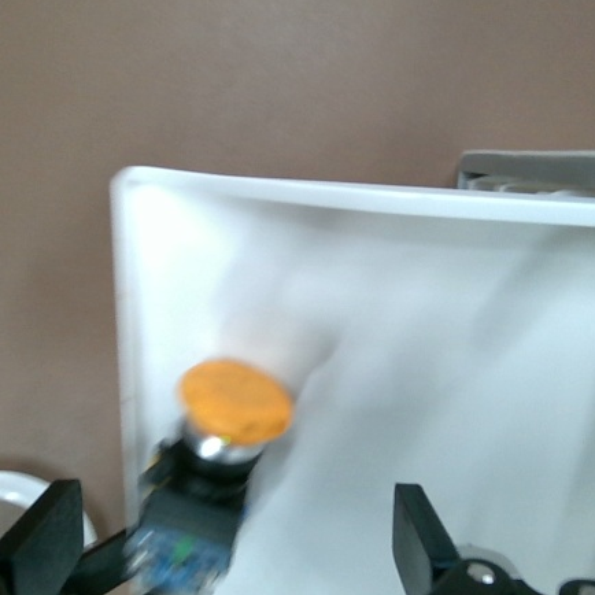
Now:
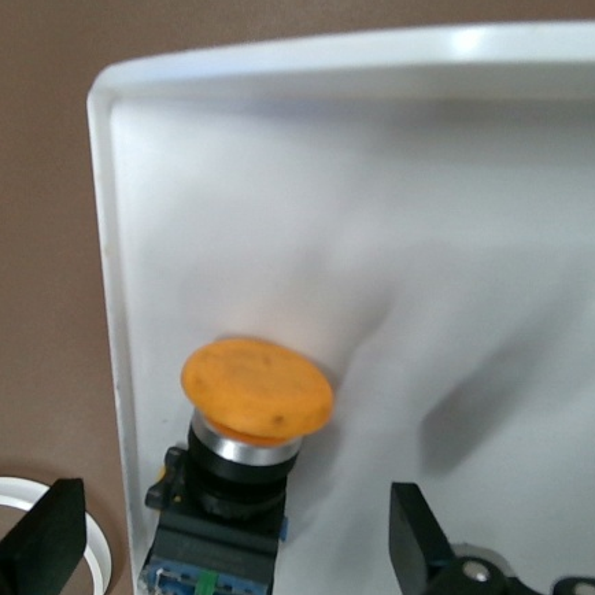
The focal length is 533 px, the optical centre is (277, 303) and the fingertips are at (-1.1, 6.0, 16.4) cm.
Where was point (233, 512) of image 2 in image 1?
[208, 495]
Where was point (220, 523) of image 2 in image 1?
[197, 502]
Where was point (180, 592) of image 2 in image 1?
[162, 552]
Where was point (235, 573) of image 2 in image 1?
[206, 540]
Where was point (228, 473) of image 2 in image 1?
[206, 467]
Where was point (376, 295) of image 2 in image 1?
[327, 336]
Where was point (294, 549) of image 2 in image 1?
[251, 523]
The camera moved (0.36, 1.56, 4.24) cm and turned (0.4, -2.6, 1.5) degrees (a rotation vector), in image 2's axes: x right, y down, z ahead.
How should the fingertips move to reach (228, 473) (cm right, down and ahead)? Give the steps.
Match in image 1: (206, 467)
Lens distortion: small
Without the rotation = (206, 467) rotated by (-0.4, 2.6, -1.5) degrees = (235, 472)
Parallax in x = 235 - 228 = 7 px, too small to triangulate
Depth by eye ≈ 16.3 cm
Right of the camera = (x - centre x) * depth / focal length = (228 - 277) * 16.3 / 533 = -1.5 cm
Down from the camera = (y - centre y) * depth / focal length = (473 - 303) * 16.3 / 533 = 5.2 cm
Offset = (right, down, depth) - fingertips = (-1.5, 5.2, 16.3) - (-1.1, 6.0, 16.4) = (-0.4, -0.8, -0.1) cm
Would the fingertips close on that exact spot? yes
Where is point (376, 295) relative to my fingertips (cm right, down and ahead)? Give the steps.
Match in image 1: (327, 336)
Lens distortion: small
Without the rotation = (327, 336) rotated by (-0.4, 2.6, -1.5) degrees = (352, 338)
Parallax in y = 338 - 295 = 43 px
Pixels from centre = 338 - 303 = 35 px
Depth = (focal length * move down - pixels from centre * move ahead) / parallax = (533 * 1.56 - 35 * 4.24) / 43 = (831.48 - 148.4) / 43 = 683.08 / 43 = 15.9 cm
Right of the camera = (x - centre x) * depth / focal length = (376 - 277) * 15.9 / 533 = 3.0 cm
Down from the camera = (y - centre y) * depth / focal length = (295 - 303) * 15.9 / 533 = -0.2 cm
Offset = (right, down, depth) - fingertips = (3.0, -0.2, 15.9) - (-1.1, 6.0, 16.4) = (4.1, -6.2, -0.5) cm
Would the fingertips close on that exact spot? no
